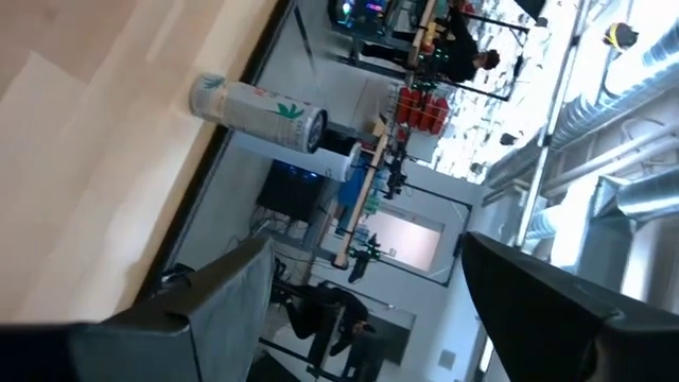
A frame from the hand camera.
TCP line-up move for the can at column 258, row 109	Left by 10.0 centimetres and up by 0.3 centimetres
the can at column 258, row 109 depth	38.9 centimetres
